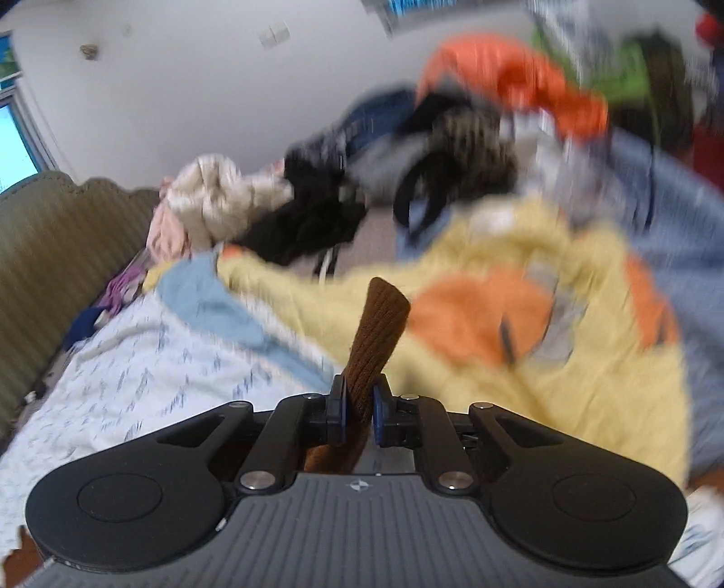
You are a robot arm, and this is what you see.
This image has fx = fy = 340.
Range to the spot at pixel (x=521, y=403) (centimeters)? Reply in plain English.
The spot at pixel (x=521, y=403) appears at a camera distance of 15.9 centimeters.

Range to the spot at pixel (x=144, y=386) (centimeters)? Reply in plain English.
The spot at pixel (x=144, y=386) appears at a camera distance of 29.3 centimeters.

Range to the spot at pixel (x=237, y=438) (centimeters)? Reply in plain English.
The spot at pixel (x=237, y=438) appears at a camera distance of 7.3 centimeters.

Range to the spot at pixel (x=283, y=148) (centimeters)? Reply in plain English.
The spot at pixel (x=283, y=148) appears at a camera distance of 178.5 centimeters.

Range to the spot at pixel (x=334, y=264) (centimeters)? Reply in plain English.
The spot at pixel (x=334, y=264) appears at a camera distance of 48.2 centimeters.

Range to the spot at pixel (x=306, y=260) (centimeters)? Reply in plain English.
The spot at pixel (x=306, y=260) appears at a camera distance of 52.0 centimeters.

